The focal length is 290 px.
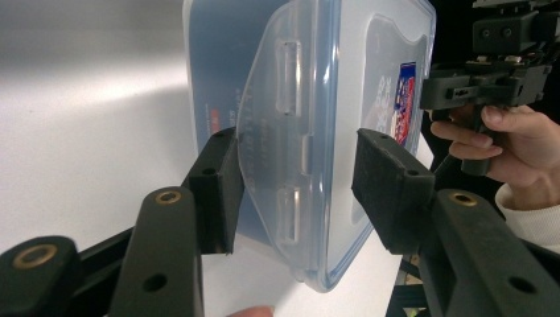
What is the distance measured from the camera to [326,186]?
9.9 centimetres

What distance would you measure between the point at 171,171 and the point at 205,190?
0.074m

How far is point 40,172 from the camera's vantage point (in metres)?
0.104

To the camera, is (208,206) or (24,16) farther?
(24,16)

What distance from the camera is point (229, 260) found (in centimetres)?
14.7

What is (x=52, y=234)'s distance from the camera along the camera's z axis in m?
0.100

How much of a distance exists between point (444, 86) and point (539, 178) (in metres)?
0.166

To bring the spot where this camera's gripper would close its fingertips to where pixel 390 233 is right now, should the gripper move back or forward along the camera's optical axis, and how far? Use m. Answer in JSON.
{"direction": "back", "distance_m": 0.031}

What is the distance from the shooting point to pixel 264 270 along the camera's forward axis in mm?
162

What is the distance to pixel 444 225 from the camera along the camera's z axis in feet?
0.210

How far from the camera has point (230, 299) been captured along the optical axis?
141mm

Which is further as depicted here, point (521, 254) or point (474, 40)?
point (474, 40)

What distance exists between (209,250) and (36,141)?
82 millimetres

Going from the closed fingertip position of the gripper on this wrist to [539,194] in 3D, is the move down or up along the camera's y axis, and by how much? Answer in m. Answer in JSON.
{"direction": "down", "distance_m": 0.030}

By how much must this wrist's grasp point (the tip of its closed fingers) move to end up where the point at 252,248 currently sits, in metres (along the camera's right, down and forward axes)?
(-0.025, 0.043, 0.044)

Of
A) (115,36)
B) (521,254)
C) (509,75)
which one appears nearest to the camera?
(521,254)

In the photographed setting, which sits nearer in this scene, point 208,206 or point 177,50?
point 208,206

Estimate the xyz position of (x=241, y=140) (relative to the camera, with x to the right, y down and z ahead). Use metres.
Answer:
(-0.014, -0.007, 0.108)

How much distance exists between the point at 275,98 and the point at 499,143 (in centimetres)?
27.6

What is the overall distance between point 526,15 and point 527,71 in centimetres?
6.5

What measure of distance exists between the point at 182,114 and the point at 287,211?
90mm

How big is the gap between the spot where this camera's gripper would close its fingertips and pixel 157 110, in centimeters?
8.8

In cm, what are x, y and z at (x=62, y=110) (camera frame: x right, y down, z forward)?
(-8.9, -2.0, 11.7)

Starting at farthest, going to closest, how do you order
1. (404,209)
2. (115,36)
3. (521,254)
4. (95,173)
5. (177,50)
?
1. (177,50)
2. (115,36)
3. (95,173)
4. (404,209)
5. (521,254)

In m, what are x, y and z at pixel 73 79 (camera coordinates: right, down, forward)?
(-0.090, -0.034, 0.124)

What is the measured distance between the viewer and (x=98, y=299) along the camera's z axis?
0.196 ft

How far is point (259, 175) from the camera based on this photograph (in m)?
0.108
